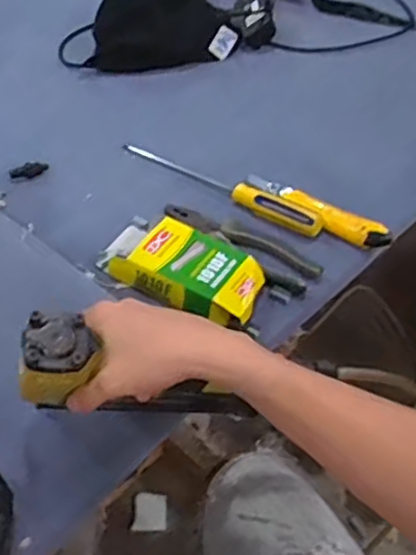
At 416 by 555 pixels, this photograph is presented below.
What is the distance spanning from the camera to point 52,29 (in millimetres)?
1097

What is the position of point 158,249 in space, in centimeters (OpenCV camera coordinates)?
(-5.4, -3.1, 70.0)

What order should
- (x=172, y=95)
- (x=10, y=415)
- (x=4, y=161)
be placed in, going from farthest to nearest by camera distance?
(x=172, y=95) > (x=4, y=161) > (x=10, y=415)

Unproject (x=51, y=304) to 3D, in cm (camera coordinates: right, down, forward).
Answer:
(-16.2, 2.8, 67.8)

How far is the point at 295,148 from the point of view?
0.920 m

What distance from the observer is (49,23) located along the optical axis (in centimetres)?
111.5

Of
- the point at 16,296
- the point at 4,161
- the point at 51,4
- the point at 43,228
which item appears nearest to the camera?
the point at 16,296

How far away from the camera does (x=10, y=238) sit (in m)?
0.747

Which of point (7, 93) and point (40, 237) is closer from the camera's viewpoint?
point (40, 237)

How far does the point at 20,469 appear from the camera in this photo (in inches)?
21.38

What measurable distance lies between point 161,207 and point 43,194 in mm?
149

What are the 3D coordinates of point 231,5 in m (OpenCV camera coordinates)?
(0.037, -0.432, 1.044)

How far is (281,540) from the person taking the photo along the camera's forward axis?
0.582 metres

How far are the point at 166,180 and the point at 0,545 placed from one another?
46.1 centimetres

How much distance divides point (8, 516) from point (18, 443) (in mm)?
69

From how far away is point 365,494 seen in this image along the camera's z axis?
0.441m

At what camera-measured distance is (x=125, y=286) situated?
70.5 centimetres

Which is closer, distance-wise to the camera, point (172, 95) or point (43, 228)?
point (43, 228)

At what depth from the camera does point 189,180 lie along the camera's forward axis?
0.808m

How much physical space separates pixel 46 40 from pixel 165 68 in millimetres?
233

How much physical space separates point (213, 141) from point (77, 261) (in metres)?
0.302

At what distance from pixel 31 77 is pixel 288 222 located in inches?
19.00

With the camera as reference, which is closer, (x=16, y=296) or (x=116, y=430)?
(x=116, y=430)
